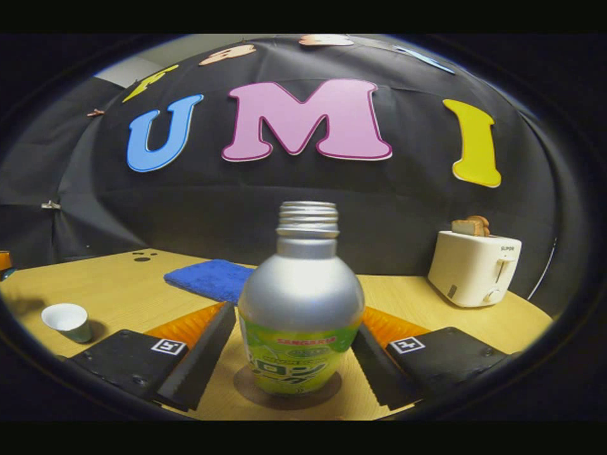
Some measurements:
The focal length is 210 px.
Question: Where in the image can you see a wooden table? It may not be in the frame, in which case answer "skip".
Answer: [133, 294]

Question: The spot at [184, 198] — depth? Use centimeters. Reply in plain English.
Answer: The spot at [184, 198] is at a depth of 47.2 cm.

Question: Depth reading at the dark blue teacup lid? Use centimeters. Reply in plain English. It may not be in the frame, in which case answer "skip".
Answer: skip

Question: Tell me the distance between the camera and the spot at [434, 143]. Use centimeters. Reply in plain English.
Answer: Measured from the camera, the spot at [434, 143] is 35.9 cm away.

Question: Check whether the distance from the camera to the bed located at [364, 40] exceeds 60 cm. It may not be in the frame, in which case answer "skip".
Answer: skip

